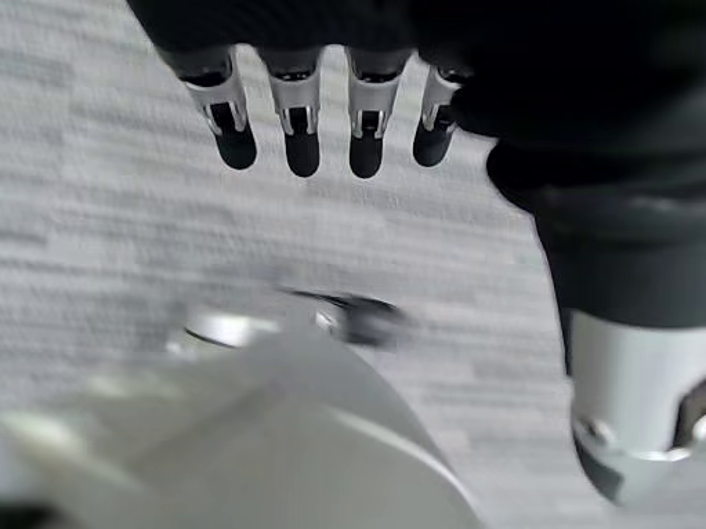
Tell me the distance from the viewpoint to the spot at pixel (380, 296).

About 66.4 centimeters.

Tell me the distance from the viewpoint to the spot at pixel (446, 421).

About 69.6 centimeters.

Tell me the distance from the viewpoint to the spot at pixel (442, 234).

About 69.1 centimeters.

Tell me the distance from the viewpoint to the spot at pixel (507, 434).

About 72.5 centimeters.

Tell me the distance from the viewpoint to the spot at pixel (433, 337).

About 68.8 centimeters.

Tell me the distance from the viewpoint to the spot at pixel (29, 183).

About 55.3 centimeters.

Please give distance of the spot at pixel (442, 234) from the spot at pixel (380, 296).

About 14.5 centimeters.

